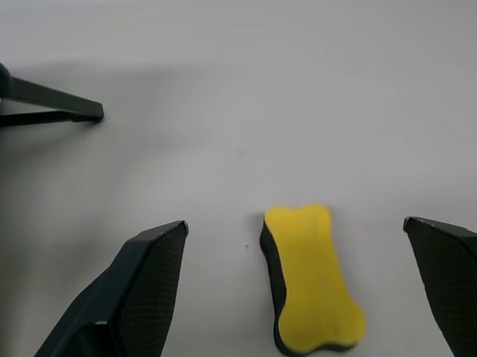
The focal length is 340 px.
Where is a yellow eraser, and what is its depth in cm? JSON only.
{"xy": [318, 315], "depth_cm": 14.5}
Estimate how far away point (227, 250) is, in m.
0.180
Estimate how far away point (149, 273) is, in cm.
7.3
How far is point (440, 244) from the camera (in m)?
0.083
